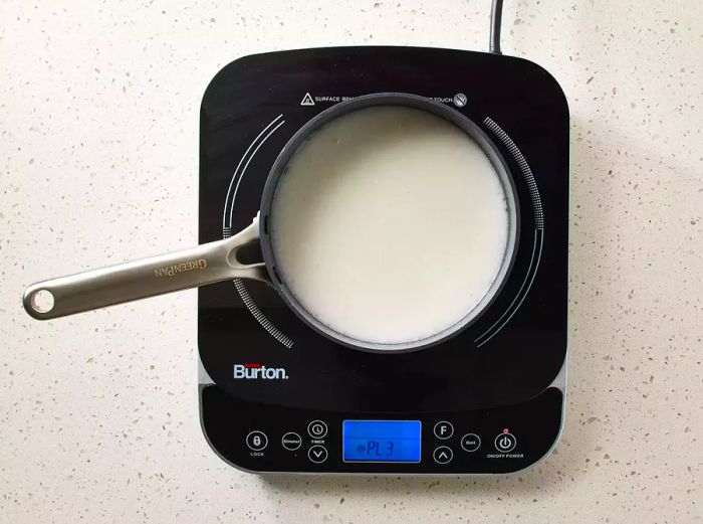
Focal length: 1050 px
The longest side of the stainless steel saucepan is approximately 36.6 centimetres.
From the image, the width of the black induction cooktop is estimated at 29.0 centimetres.
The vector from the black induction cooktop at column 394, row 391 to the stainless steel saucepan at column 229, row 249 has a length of 17.6 centimetres.
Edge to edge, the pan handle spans 2.6 centimetres.
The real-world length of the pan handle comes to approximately 17.6 centimetres.
